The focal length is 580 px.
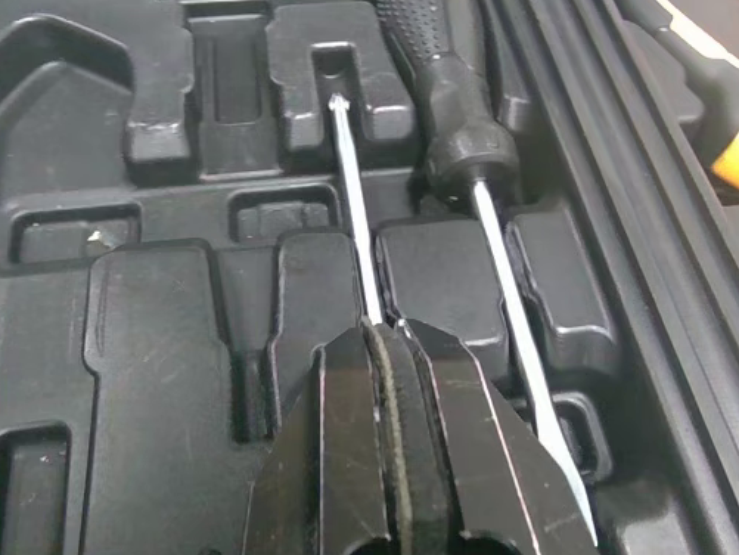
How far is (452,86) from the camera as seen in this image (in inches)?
5.14

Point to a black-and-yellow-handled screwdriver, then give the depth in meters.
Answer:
(446, 37), 0.136 meters

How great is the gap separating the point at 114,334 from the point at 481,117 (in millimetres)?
87

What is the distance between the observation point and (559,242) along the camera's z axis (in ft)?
0.374

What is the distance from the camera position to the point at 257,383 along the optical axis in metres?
0.104

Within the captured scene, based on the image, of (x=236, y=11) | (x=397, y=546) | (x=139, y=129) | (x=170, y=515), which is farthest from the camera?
(x=236, y=11)

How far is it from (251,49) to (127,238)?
63 millimetres

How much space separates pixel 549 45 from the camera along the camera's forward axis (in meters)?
0.132

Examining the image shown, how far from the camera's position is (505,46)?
5.46 inches

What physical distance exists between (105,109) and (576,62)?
11.0 centimetres

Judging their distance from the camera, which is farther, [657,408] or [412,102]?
[412,102]

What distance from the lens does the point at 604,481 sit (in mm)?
104

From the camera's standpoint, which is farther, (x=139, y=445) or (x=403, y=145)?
(x=403, y=145)

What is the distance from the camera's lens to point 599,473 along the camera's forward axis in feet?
0.350

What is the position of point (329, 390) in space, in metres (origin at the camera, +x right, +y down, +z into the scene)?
(-0.005, 0.015, 0.077)

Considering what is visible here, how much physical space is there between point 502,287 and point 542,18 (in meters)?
0.069

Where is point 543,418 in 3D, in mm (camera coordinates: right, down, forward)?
(31, 25, 103)

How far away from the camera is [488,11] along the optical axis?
0.144 m
